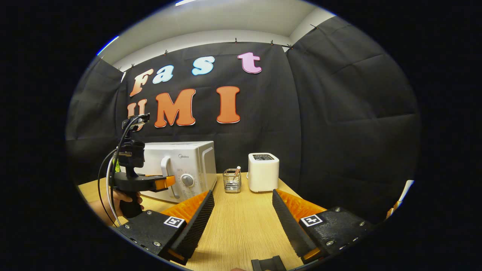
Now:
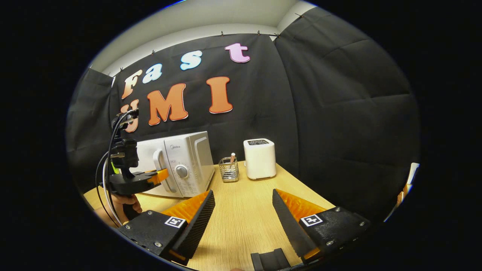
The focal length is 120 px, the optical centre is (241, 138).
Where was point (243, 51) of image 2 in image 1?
[255, 61]
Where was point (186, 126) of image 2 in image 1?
[192, 132]
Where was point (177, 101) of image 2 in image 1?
[186, 107]
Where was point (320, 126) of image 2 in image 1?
[323, 143]
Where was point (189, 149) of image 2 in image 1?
[197, 160]
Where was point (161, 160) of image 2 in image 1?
[169, 167]
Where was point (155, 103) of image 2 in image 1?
[163, 105]
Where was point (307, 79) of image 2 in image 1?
[316, 95]
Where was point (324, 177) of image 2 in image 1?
[322, 192]
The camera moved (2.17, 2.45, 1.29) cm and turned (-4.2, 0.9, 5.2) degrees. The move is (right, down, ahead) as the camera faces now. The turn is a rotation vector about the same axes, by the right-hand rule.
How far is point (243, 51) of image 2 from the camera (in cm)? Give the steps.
Same point in image 1: (255, 61)
Lens distortion: too large to triangulate
Depth by eye ≈ 72.8 cm
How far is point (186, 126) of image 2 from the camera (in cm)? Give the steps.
Same point in image 1: (192, 132)
Lens distortion: small
Without the rotation = (192, 132) rotated by (4.2, -0.9, -5.2) degrees = (189, 128)
Disparity in x = 189 - 186 = 3 px, too small to triangulate
Depth by eye ≈ 75.5 cm
